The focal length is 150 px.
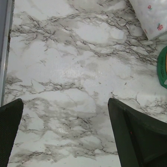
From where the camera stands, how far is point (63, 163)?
0.32m

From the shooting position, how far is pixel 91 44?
329 millimetres

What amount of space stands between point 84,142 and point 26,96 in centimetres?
16.6

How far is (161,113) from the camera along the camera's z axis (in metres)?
0.32

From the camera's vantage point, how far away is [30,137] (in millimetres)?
326

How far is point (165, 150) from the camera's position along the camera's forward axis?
0.210 ft

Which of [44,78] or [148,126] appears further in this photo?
[44,78]

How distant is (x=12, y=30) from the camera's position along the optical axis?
33.6cm

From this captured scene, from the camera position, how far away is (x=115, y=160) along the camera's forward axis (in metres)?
0.32

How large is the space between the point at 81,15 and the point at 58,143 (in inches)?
11.54

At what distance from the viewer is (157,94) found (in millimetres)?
322

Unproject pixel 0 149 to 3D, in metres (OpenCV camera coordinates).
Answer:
(-0.058, 0.046, 0.097)

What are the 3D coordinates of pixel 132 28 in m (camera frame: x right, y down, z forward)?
(0.108, -0.120, 0.328)

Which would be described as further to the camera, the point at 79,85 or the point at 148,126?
the point at 79,85

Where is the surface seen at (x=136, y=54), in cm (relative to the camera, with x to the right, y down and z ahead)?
(11.4, -6.2, 32.6)

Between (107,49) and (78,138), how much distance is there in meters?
0.21

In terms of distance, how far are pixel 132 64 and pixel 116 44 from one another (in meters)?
0.06

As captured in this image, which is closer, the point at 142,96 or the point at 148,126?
the point at 148,126

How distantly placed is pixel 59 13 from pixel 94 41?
10.3 centimetres

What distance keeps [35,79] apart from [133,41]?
23.5 cm

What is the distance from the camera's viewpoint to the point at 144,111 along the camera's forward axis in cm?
32.2
